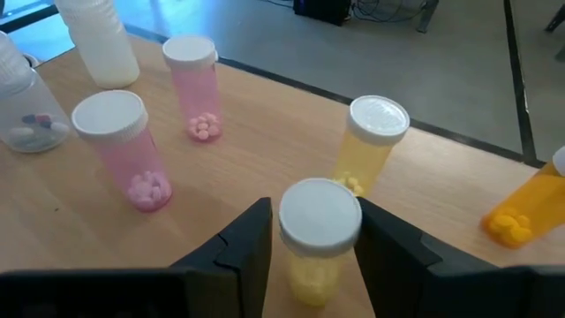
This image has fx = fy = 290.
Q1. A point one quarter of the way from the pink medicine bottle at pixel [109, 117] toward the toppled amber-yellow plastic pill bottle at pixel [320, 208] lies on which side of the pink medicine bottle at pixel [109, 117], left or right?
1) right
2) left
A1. 1

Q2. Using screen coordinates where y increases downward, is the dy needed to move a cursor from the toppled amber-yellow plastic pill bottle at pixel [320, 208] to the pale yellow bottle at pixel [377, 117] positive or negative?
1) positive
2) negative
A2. 2

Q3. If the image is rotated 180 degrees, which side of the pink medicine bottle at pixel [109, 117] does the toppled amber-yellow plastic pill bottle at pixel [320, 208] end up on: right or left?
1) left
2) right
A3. 1

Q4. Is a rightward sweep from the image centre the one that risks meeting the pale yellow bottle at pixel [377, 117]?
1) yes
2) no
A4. 1

